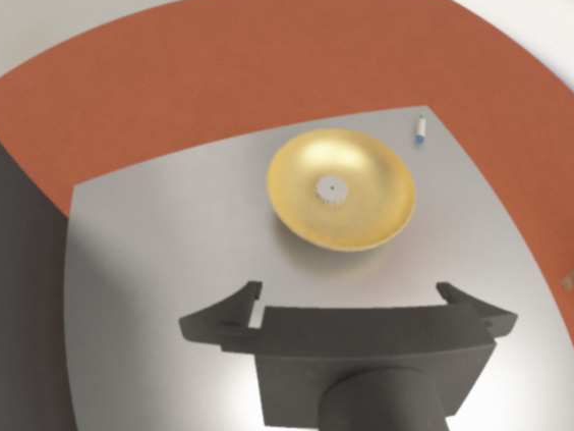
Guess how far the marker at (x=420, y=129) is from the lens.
Roughly 18.8 inches.
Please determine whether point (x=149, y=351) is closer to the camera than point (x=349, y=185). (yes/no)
Yes.
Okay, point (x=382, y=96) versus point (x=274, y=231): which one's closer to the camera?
Point (x=274, y=231).
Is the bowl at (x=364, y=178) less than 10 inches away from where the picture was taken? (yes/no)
No.
